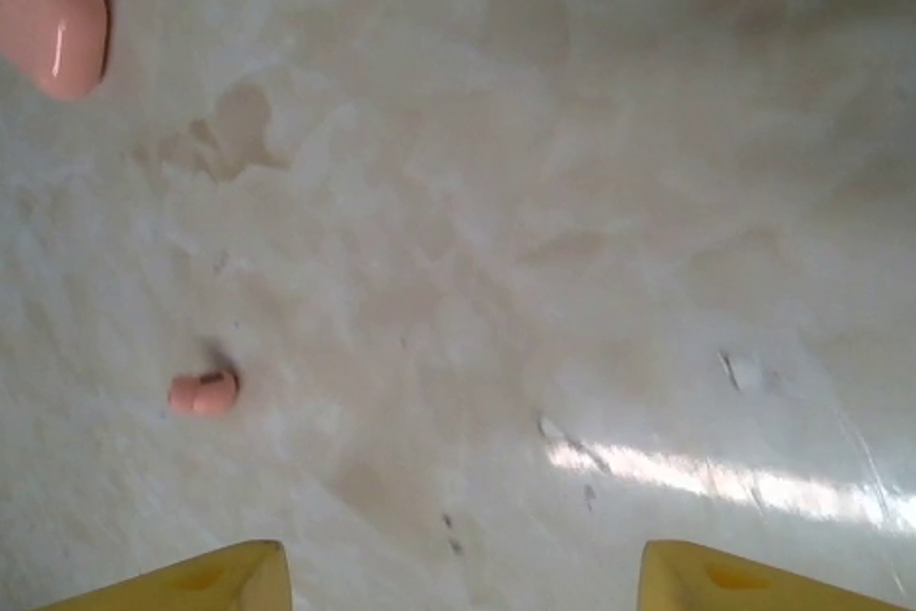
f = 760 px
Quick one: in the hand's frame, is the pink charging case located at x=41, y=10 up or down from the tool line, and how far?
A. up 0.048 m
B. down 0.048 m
A.
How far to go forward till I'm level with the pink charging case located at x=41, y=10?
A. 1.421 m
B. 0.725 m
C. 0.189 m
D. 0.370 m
C.
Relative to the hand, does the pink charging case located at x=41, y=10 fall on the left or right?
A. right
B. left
B.
